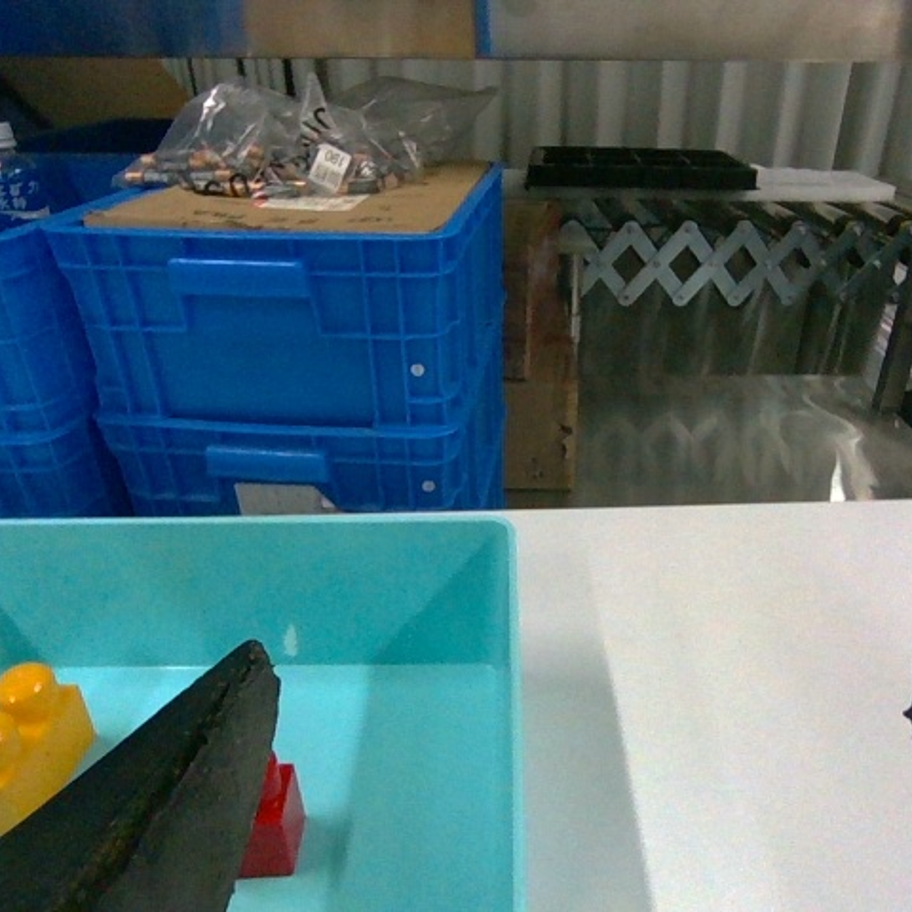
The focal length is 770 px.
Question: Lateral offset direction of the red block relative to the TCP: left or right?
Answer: Left

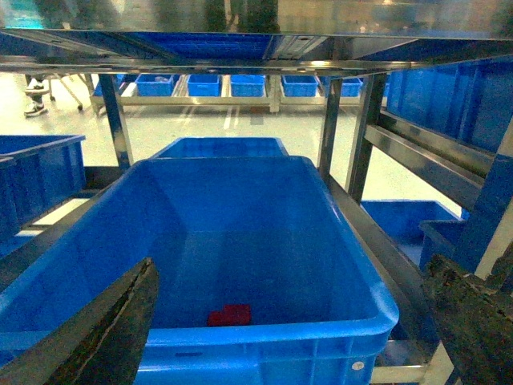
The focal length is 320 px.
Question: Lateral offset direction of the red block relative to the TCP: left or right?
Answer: Left

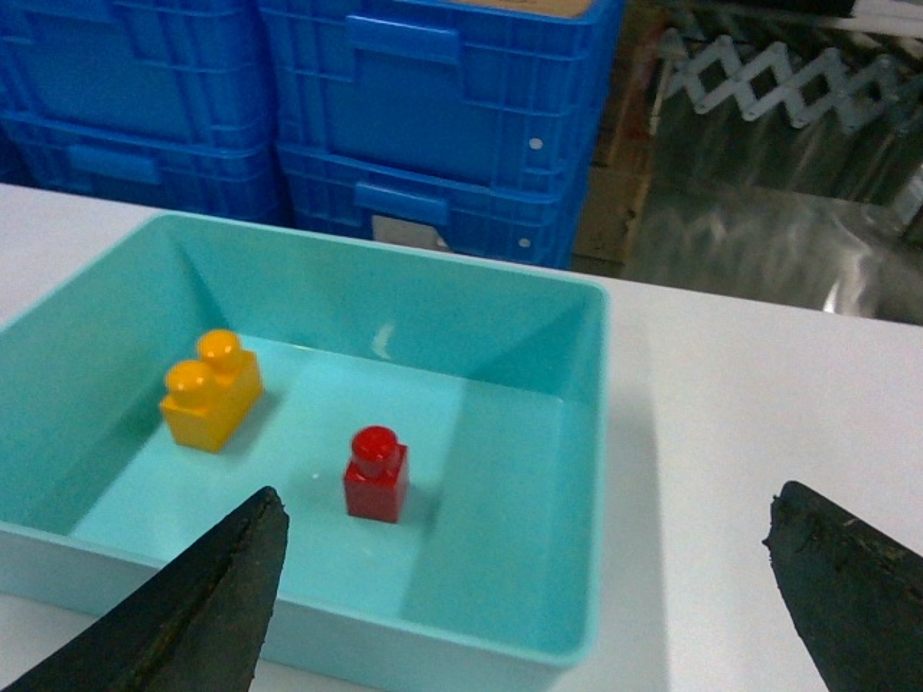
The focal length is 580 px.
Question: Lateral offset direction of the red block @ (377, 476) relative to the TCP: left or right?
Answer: Left

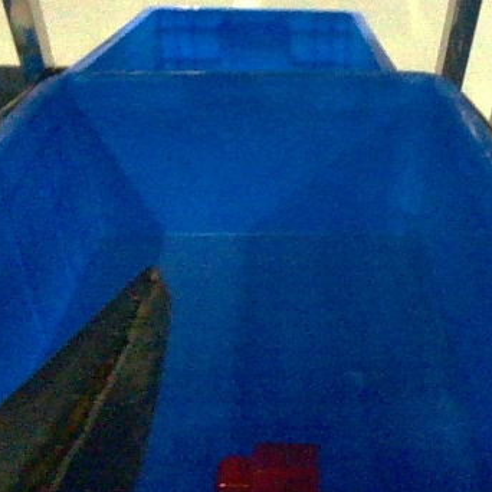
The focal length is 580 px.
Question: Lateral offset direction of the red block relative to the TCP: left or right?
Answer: Left

